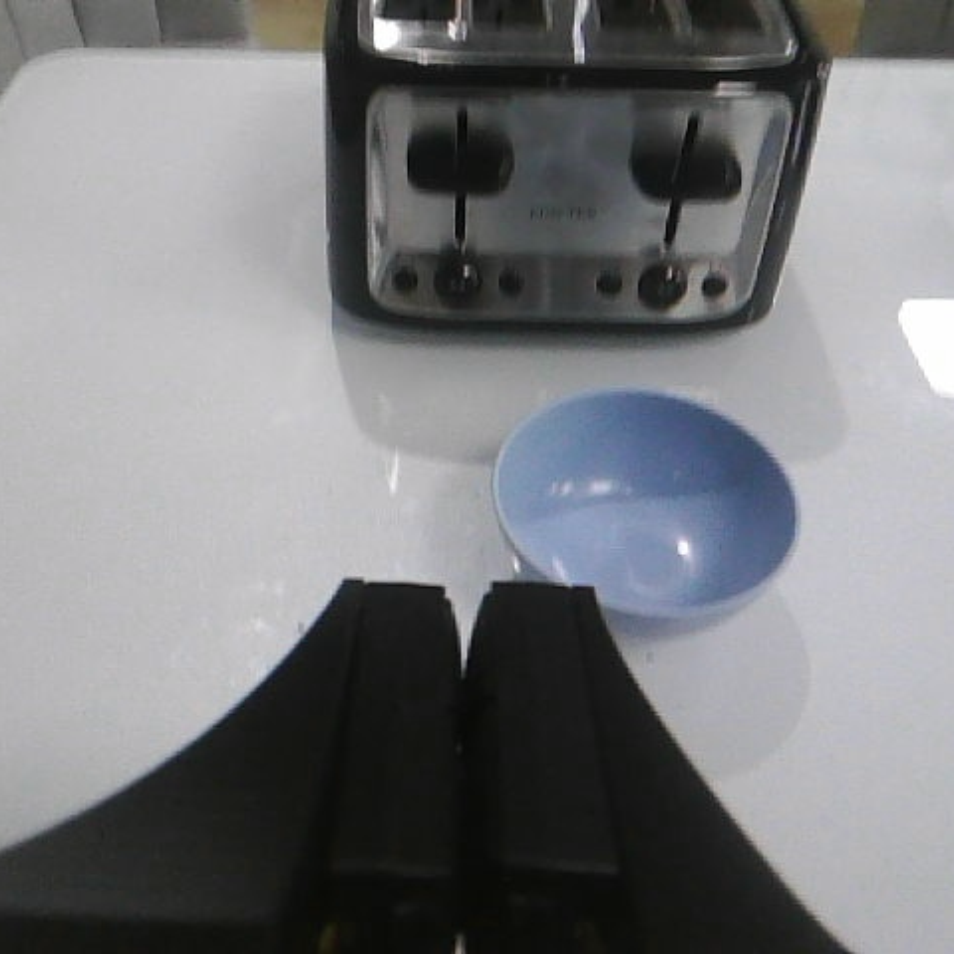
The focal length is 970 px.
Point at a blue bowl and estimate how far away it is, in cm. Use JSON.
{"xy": [633, 495], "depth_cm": 48.5}
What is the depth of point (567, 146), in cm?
49.3
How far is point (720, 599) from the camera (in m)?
0.43
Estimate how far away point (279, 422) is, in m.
0.53
